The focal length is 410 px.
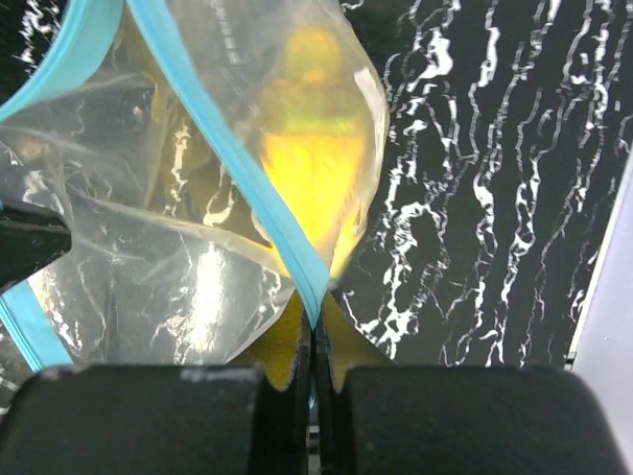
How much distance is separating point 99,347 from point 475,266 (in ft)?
1.202

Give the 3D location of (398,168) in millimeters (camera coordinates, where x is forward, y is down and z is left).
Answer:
(379, -64, -76)

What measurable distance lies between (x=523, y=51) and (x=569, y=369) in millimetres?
383

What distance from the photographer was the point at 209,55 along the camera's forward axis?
12.45 inches

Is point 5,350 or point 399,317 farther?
point 399,317

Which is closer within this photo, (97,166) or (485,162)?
(97,166)

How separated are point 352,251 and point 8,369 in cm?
30.3

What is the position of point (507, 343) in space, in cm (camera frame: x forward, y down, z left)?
(46.5, 12.2, -21.9)

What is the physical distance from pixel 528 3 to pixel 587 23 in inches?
2.88

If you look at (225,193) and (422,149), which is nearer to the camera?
(225,193)

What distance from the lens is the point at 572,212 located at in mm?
448

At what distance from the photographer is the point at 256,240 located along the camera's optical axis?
0.356 meters

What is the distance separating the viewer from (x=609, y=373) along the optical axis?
0.518 metres

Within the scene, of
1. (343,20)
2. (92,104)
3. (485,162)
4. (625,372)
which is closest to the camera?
(92,104)

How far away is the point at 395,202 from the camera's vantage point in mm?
386

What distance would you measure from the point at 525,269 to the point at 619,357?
7.88 inches

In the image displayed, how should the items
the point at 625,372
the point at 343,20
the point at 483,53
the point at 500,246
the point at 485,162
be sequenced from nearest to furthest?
the point at 343,20 → the point at 483,53 → the point at 485,162 → the point at 500,246 → the point at 625,372

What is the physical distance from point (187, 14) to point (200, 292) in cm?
22.2

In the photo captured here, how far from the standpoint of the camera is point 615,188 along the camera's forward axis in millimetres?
457

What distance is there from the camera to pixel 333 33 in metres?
0.333

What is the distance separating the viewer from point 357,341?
0.094 m

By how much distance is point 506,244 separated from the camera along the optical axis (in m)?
0.433

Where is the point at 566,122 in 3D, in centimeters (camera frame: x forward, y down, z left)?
(41.8, -11.8, -25.8)
